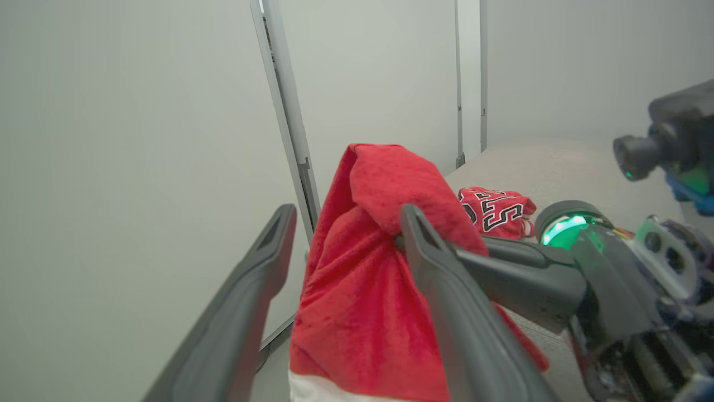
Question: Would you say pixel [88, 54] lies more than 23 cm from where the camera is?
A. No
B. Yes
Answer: B

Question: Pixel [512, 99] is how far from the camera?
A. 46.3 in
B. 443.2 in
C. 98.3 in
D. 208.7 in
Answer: A

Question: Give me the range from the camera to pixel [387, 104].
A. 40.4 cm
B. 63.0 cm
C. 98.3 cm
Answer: C

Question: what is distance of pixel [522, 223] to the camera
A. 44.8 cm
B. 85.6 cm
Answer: A

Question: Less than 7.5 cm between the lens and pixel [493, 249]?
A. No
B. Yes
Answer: A

